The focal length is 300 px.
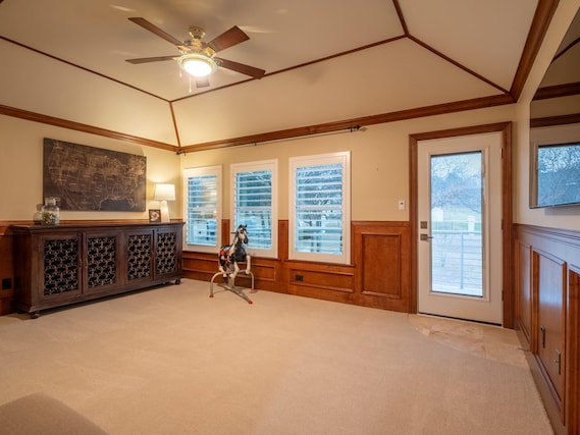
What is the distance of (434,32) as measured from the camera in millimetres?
2629

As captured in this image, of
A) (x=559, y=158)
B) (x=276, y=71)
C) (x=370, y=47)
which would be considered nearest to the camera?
(x=559, y=158)

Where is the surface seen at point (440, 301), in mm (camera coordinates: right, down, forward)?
(1756, 970, 3451)

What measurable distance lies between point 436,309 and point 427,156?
70.9 inches

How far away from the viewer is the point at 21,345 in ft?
8.99

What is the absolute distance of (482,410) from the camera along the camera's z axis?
182 cm

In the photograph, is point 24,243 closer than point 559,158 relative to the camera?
No

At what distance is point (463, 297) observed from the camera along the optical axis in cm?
334

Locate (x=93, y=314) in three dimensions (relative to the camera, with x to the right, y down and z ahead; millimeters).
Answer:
(-2324, 1144, 3608)

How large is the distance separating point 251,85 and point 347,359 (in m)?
3.39

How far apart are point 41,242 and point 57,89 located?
186 centimetres

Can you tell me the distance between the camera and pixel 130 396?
197 cm

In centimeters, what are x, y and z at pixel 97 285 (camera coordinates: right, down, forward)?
(-255, 90, 404)

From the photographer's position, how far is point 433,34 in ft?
8.76

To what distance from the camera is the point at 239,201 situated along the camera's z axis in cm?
503

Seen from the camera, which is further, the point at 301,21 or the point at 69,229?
the point at 69,229

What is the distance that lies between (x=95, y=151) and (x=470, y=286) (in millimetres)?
5289

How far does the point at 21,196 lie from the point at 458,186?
5241mm

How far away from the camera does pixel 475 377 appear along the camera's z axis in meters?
2.18

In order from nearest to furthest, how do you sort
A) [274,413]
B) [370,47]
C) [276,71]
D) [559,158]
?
1. [559,158]
2. [274,413]
3. [370,47]
4. [276,71]

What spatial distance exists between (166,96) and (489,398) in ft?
16.4

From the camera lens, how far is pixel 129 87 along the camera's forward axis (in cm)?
410

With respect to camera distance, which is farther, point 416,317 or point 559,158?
point 416,317
